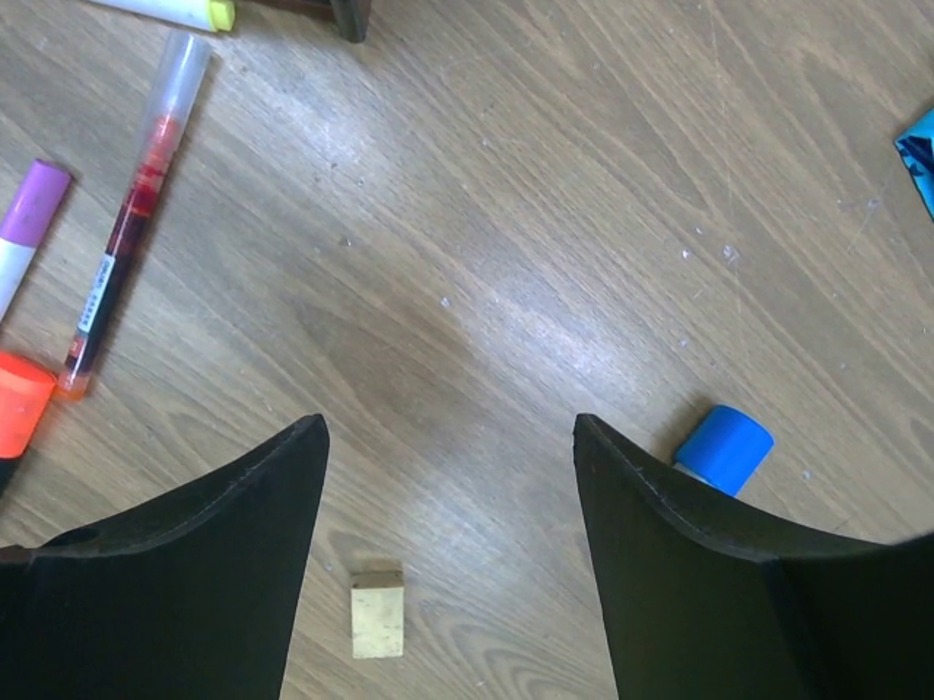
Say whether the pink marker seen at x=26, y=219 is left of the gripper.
Yes.
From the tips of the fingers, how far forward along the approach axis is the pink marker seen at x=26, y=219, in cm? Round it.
9 centimeters.
